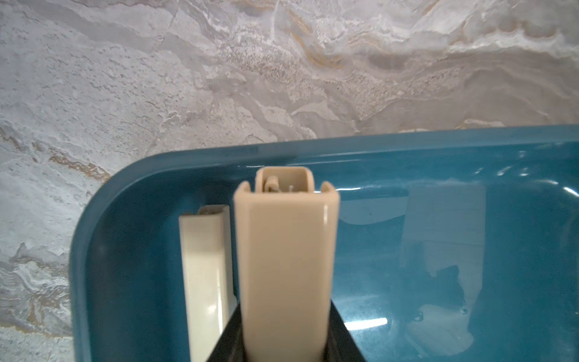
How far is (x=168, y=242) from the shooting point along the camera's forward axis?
0.139 meters

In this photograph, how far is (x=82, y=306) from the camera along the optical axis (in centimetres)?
9.0

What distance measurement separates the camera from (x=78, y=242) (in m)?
0.086

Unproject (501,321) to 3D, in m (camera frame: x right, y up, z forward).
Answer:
(0.177, -0.105, 0.165)

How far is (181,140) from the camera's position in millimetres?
155

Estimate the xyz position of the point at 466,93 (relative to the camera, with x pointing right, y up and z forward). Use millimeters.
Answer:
(142, 66, 159)

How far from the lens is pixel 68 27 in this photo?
0.148 m

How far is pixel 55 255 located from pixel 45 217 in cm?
2.9

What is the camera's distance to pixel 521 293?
16.4cm

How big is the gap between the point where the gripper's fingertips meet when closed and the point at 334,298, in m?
0.081

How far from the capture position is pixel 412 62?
15.6 centimetres

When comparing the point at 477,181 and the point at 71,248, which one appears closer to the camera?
the point at 71,248

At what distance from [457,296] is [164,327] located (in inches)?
8.67

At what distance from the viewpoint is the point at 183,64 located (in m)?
0.152

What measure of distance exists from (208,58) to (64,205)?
0.153 metres

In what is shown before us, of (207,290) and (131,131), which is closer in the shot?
(207,290)

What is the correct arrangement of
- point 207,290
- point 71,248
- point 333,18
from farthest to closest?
point 333,18 → point 207,290 → point 71,248

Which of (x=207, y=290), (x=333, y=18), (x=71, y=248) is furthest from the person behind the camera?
(x=333, y=18)

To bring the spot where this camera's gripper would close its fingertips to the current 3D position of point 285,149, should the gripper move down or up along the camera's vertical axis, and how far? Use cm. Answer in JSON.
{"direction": "up", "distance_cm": 6.4}

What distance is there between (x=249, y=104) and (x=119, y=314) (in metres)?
0.143

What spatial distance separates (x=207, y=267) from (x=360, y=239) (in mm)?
109

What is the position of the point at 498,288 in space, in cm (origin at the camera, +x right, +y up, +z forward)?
(17.2, -7.9, 16.3)

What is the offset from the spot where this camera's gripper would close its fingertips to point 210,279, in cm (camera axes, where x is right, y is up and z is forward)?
(-4.6, -0.4, 2.9)

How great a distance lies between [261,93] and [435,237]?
0.558ft

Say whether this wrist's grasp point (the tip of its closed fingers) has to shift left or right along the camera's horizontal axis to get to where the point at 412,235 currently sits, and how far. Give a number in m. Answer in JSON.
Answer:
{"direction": "right", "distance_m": 0.098}

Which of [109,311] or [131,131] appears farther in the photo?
[131,131]

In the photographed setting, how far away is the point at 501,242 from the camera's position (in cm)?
16.0
